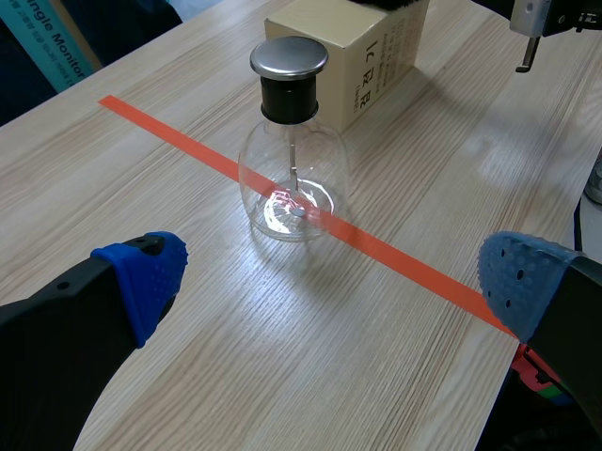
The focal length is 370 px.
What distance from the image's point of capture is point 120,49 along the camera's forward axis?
1.836 feet

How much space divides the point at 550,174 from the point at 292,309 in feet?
0.942

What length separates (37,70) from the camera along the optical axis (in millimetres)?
500

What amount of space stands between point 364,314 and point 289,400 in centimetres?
8.5

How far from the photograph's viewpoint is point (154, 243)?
0.311 feet

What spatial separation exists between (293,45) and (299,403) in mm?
239

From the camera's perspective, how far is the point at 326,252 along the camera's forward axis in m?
0.323

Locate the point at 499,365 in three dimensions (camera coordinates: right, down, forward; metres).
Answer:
(0.140, 0.095, 0.263)

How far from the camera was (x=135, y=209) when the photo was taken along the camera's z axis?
14.19 inches

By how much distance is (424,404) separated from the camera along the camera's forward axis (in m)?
0.252

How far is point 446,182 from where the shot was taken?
36.2 centimetres

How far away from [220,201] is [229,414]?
19.2cm

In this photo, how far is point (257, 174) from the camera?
281 millimetres

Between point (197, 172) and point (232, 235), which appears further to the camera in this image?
point (197, 172)

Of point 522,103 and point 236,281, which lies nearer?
point 236,281

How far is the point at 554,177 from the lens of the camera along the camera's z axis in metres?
0.359

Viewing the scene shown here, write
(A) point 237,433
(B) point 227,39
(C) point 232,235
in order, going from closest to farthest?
1. (A) point 237,433
2. (C) point 232,235
3. (B) point 227,39

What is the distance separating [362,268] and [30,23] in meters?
0.538

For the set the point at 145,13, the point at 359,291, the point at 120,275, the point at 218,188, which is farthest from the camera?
the point at 145,13

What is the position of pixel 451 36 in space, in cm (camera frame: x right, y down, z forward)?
(20.4, -27.4, 50.9)

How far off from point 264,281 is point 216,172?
0.139 m

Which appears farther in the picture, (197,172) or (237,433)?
(197,172)

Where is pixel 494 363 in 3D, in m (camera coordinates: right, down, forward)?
(0.137, 0.094, 0.264)
